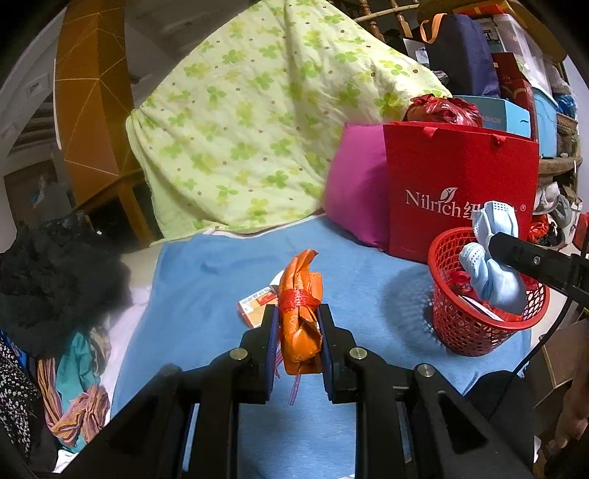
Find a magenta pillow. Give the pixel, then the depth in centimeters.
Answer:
(357, 191), 58.7 centimeters

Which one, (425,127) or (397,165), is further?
(397,165)

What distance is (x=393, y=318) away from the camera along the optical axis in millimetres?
384

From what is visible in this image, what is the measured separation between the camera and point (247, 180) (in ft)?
3.388

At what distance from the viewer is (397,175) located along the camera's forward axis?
41.7cm

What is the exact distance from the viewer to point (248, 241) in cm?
83.6

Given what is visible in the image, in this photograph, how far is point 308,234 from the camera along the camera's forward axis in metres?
0.773

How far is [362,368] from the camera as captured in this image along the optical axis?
2.76 inches

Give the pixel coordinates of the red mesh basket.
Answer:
(464, 331)

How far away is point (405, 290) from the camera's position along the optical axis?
0.437m

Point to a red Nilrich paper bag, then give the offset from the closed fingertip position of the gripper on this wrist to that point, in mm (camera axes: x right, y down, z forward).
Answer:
(460, 184), offset (310, -159, 178)

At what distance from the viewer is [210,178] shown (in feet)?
3.242

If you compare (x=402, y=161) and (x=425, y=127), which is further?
(x=402, y=161)

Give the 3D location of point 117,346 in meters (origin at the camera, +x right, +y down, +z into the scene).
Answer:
(-0.517, 0.281, 0.473)

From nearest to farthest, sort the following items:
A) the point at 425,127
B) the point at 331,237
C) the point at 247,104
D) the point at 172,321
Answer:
the point at 425,127, the point at 172,321, the point at 331,237, the point at 247,104

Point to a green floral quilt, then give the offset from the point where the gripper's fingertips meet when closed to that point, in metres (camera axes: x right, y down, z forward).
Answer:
[243,121], offset (-0.236, -0.681, 0.827)

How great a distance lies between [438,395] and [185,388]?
0.089 metres

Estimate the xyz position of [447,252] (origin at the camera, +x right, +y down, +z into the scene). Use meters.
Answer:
(0.298, 0.001, 0.351)

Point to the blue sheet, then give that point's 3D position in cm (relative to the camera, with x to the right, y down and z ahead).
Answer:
[206,280], at (-26.8, 8.8, 67.3)

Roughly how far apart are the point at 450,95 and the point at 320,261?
0.722 meters

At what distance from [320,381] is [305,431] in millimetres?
89

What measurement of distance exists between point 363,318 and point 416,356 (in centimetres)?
13.3

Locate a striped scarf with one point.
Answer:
(90, 408)
